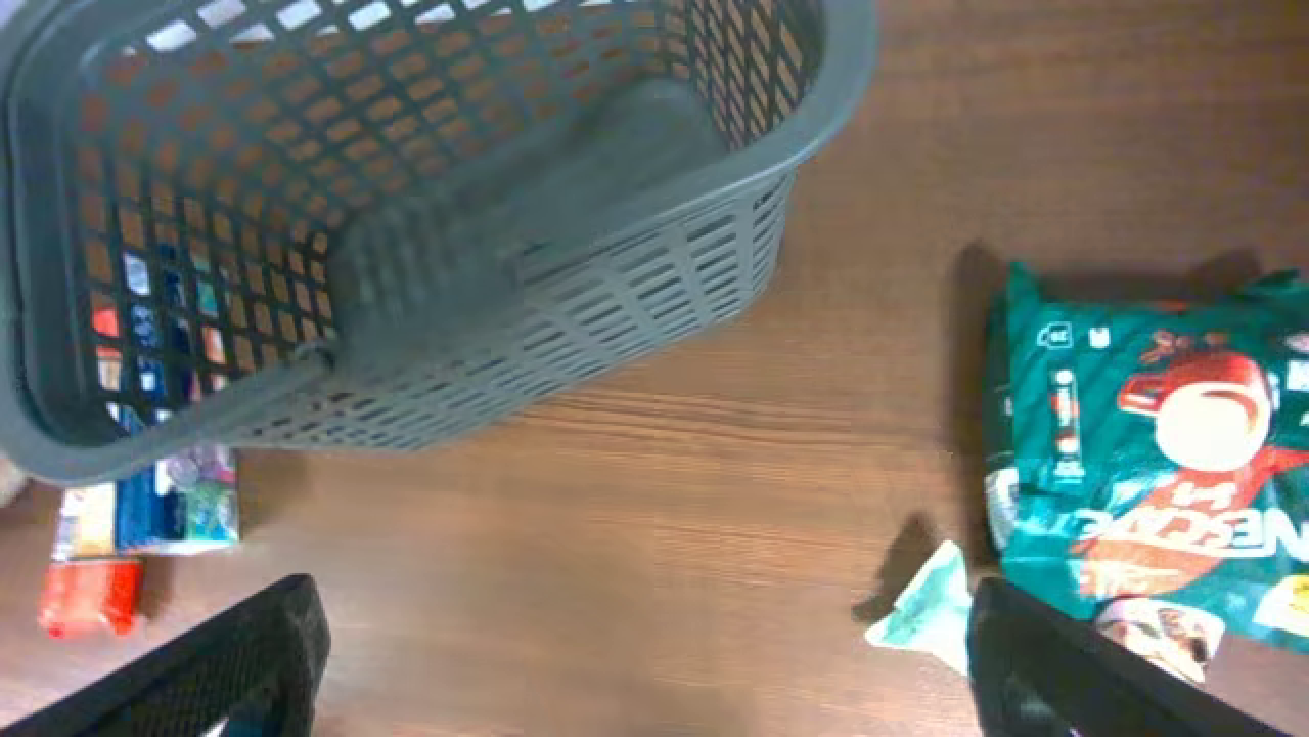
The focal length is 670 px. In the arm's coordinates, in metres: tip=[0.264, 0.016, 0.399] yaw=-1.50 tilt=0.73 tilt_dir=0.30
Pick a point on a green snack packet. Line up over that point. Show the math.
Green snack packet: pixel (1146, 443)
Where the gripper would land: (760, 566)
Gap right in the image ≈ 0.229 m
Gap up in the image ≈ 0.072 m
Image right, in the arm's axes = (cos(yaw), sin(yaw)) = (cos(-1.50), sin(-1.50)) = (0.071, -0.997)
Image up, in the arm's axes = (-sin(yaw), cos(yaw)) = (0.997, 0.071)
Move = gap right · image right + gap up · image up = 0.229 · (0.071, -0.997) + 0.072 · (0.997, 0.071) = (0.088, -0.223) m
New position = tip + move = (0.264, 0.016) + (0.088, -0.223) = (0.352, -0.207) m
Length of the move = √(0.088² + (-0.223)²) = 0.240 m
Already lined up (within 0.02 m)? 0.240 ≥ 0.02, so no
